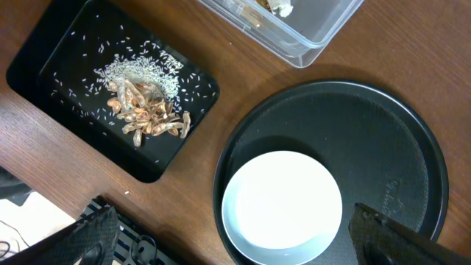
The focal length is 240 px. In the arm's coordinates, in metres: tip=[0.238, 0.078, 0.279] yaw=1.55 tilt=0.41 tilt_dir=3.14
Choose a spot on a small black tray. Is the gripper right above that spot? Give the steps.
Small black tray: pixel (335, 121)
Spot straight below the gripper: (237, 145)
Offset right in the image: about 0.156 m
Offset up in the image: about 0.042 m
Image right, in the arm's axes = (cos(yaw), sin(yaw)) = (cos(1.55), sin(1.55)) = (0.021, 1.000)
Image up, in the arm's axes = (-sin(yaw), cos(yaw)) = (-1.000, 0.021)
Move = offset right * image right + offset up * image up = 0.156 * (0.021, 1.000) + 0.042 * (-1.000, 0.021) = (-0.039, 0.157) m
New position = tip + move = (0.238, 0.078) + (-0.039, 0.157) = (0.199, 0.235) m
Length of the move = sqrt((-0.039)^2 + 0.157^2) = 0.162 m
Lined up (within 0.02 m)? 0.162 >= 0.02, so no
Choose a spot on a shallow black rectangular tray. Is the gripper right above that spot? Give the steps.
Shallow black rectangular tray: pixel (49, 68)
Spot straight below the gripper: (237, 145)
Offset right in the image: about -0.303 m
Offset up in the image: about 0.121 m
Image right, in the arm's axes = (cos(yaw), sin(yaw)) = (cos(1.55), sin(1.55)) = (0.021, 1.000)
Image up, in the arm's axes = (-sin(yaw), cos(yaw)) = (-1.000, 0.021)
Move = offset right * image right + offset up * image up = -0.303 * (0.021, 1.000) + 0.121 * (-1.000, 0.021) = (-0.127, -0.300) m
New position = tip + move = (0.238, 0.078) + (-0.127, -0.300) = (0.111, -0.222) m
Length of the move = sqrt((-0.127)^2 + (-0.300)^2) = 0.326 m
Lined up (within 0.02 m)? 0.326 >= 0.02, so no
